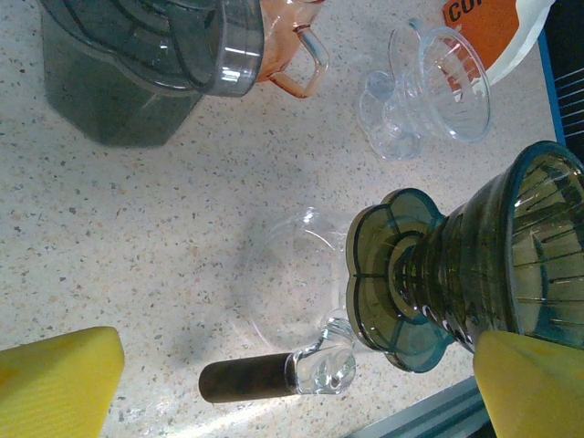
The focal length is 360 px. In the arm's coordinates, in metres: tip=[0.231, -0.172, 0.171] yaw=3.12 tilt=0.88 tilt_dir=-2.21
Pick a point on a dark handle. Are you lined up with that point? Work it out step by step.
Dark handle: pixel (262, 376)
Going straight down, the gripper lands at: (153, 314)
Offset right in the image: about 0.038 m
Offset up in the image: about -0.027 m
Image right, in the arm's axes = (cos(yaw), sin(yaw)) = (cos(3.12), sin(3.12)) = (-1.000, 0.022)
Image up, in the arm's axes = (-sin(yaw), cos(yaw)) = (-0.022, -1.000)
Move = offset right * image right + offset up * image up = 0.038 * (-1.000, 0.022) + (-0.027) * (-0.022, -1.000) = (-0.037, 0.028) m
Goal = tip + move = (0.231, -0.172) + (-0.037, 0.028) = (0.194, -0.144) m
Distance to move = sqrt((-0.037)^2 + 0.028^2) = 0.046 m
Lined up (within 0.02 m)? 0.046 >= 0.02, so no
